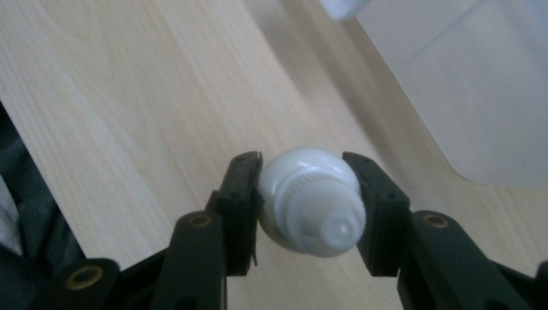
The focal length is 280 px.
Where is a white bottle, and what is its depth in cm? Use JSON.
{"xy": [313, 212], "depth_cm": 6.9}
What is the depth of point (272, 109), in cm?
17.0
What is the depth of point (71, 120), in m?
0.166
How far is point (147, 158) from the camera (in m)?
0.167
